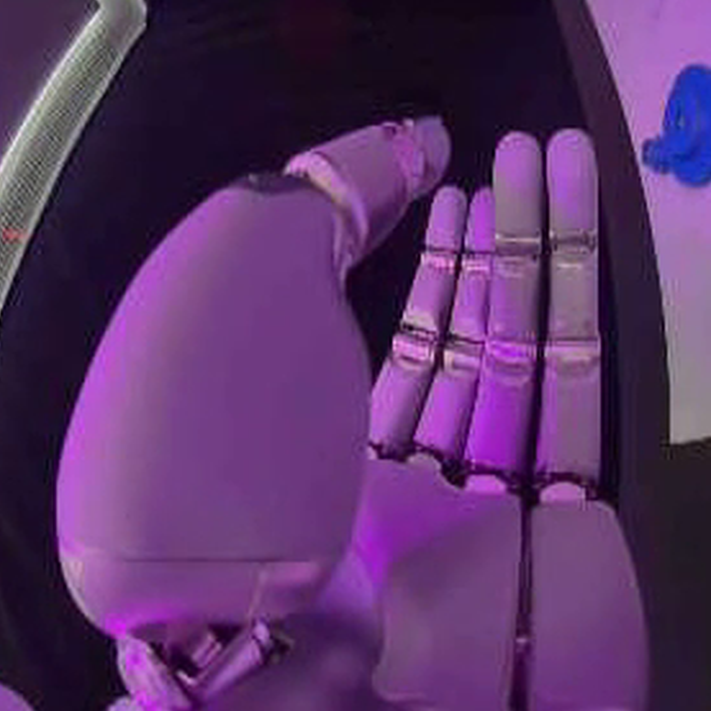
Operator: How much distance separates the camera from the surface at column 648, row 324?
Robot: 9.3 in
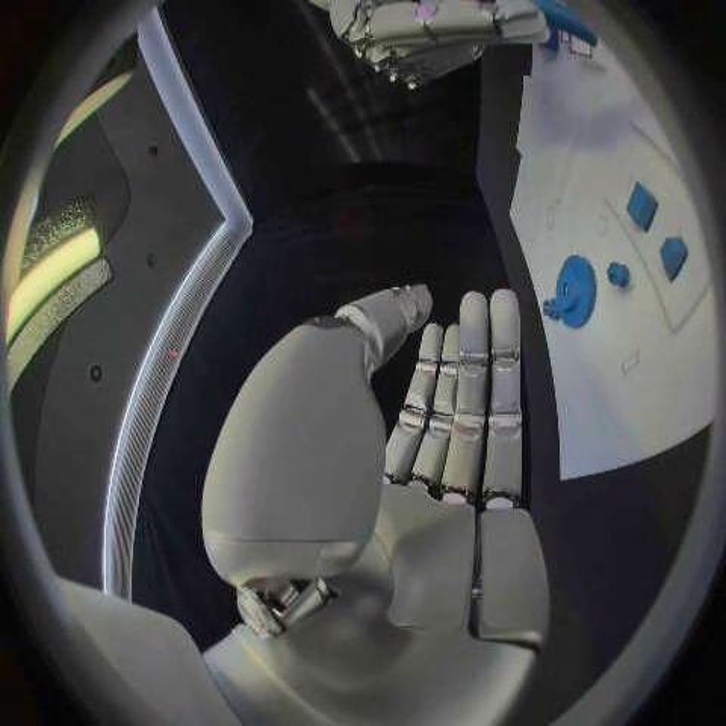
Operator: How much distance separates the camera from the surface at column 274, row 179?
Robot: 57.5 in
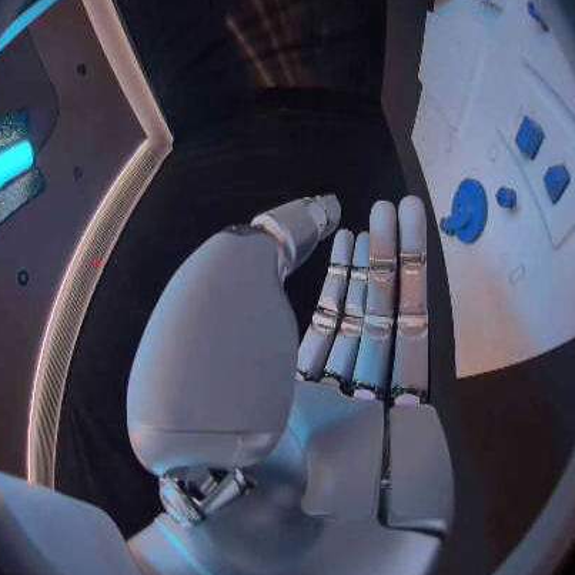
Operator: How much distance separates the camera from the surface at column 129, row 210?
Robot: 46.4 in
